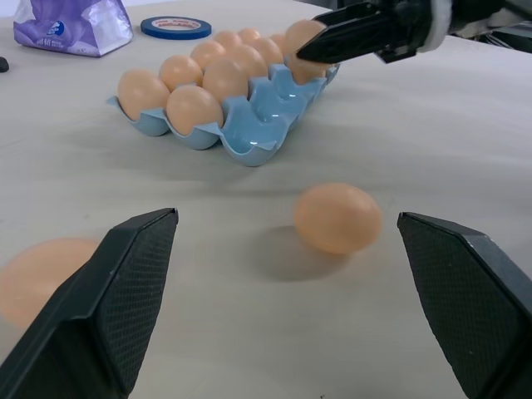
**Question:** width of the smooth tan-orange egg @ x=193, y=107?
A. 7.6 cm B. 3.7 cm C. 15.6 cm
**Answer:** B. 3.7 cm

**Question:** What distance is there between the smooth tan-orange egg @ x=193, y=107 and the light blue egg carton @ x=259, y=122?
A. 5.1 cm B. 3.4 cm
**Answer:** A. 5.1 cm

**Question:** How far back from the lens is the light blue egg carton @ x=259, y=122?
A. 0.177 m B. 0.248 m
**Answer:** B. 0.248 m

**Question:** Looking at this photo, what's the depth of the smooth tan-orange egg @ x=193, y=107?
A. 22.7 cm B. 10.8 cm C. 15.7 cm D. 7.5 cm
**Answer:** A. 22.7 cm

